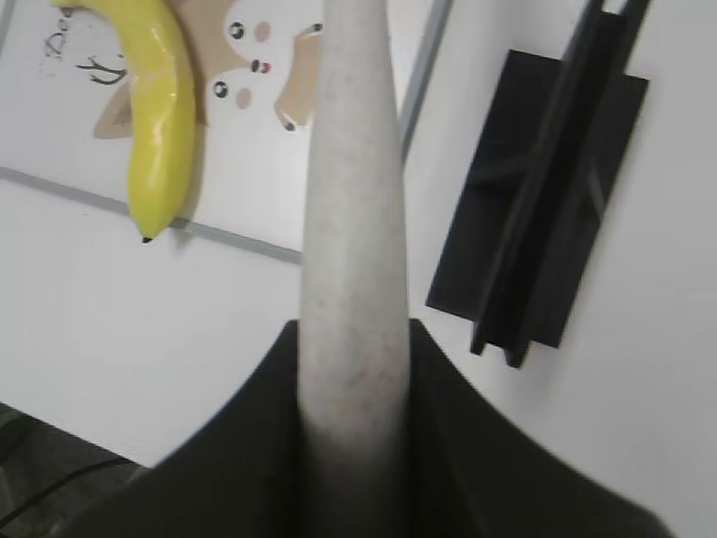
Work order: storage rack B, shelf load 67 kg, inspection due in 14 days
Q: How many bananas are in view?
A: There is one banana.
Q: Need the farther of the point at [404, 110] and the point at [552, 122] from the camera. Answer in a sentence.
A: The point at [404, 110] is the farther one.
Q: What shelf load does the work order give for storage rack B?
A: 67 kg
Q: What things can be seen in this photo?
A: A toy banana, a board with cartoon drawings, a black stand-like object, a white table and a pale gripper part
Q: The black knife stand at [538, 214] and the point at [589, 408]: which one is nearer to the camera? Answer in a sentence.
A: The black knife stand at [538, 214] is nearer.
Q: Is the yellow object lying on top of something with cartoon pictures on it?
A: Yes, it is.
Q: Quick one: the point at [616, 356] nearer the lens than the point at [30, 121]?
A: yes
